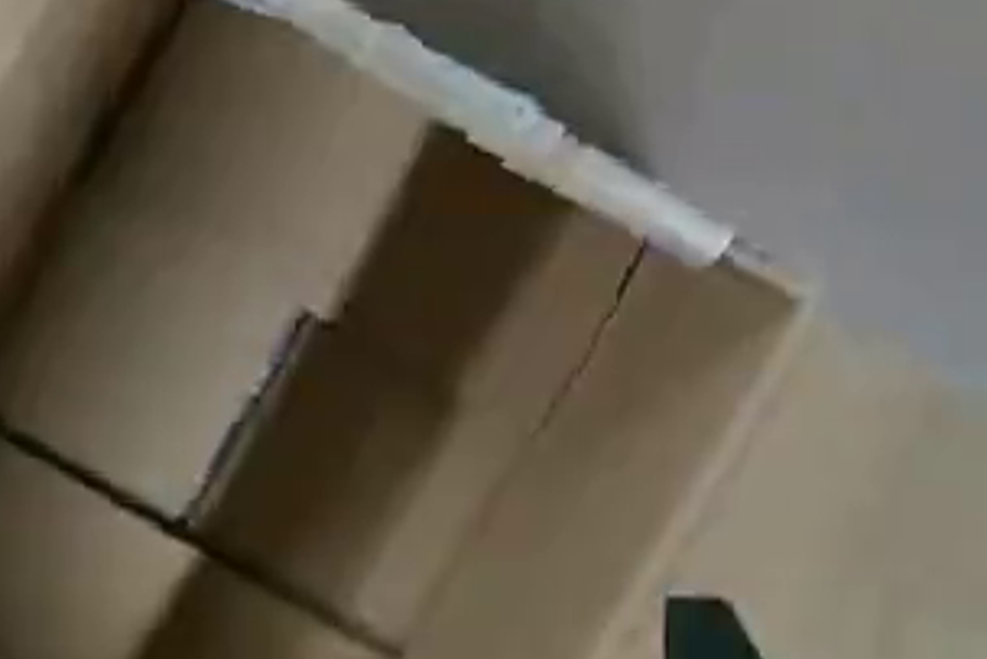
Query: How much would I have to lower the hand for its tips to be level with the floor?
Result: The drop is 15.4 in.
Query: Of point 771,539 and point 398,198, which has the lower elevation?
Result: It's point 398,198.
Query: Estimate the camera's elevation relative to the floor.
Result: It's 21.3 in up.
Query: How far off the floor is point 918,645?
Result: It's 8.3 in up.
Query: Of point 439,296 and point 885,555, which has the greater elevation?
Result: It's point 885,555.
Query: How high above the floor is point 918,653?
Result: Its height is 8.3 in.
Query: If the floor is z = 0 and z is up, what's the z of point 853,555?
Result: It's 8.2 in up.
